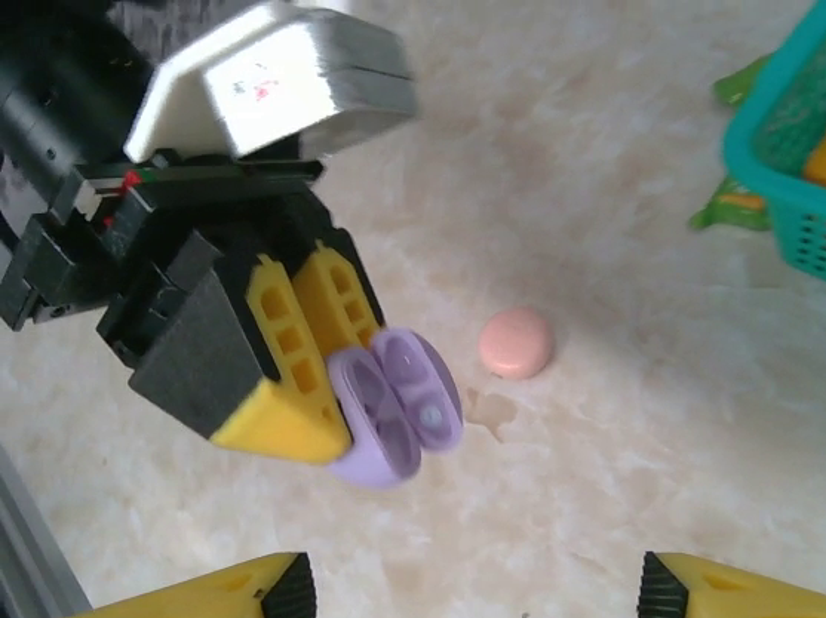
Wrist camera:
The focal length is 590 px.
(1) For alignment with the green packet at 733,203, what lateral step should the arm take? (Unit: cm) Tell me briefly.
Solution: Close to 16.8 centimeters to the right.
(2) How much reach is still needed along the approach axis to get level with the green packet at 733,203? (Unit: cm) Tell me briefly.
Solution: 31.4 centimeters.
